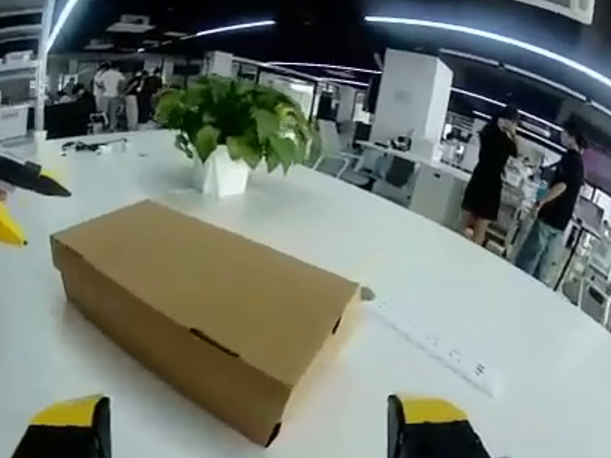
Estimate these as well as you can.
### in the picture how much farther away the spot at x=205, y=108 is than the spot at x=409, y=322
The spot at x=205, y=108 is 19.7 cm farther back.

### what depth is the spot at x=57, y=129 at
206.6 cm from the camera.

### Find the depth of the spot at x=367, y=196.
Depth: 103.5 cm.

